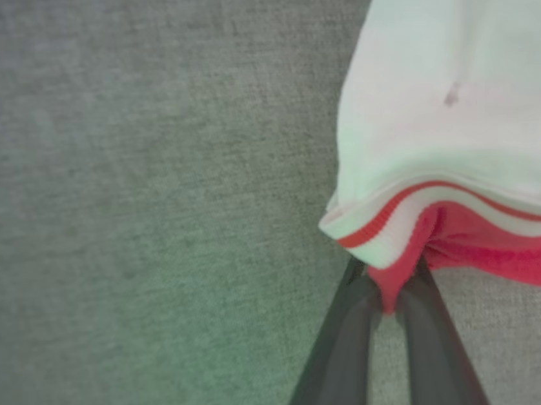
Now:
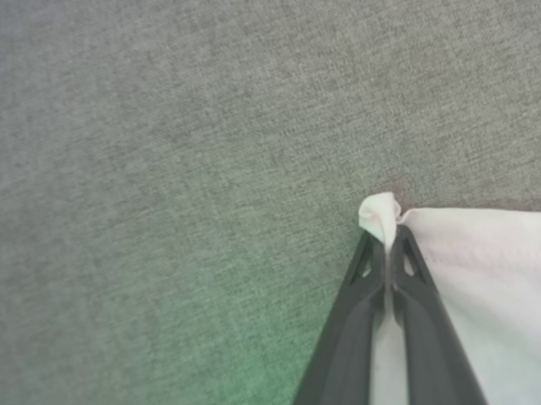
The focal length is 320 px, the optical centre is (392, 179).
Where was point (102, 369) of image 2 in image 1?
out of view
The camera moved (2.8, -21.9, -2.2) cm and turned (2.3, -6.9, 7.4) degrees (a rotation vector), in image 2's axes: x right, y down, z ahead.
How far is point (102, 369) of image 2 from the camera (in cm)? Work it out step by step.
Match in image 1: out of view, so can't triangulate
Depth by eye ≈ 9.7 cm
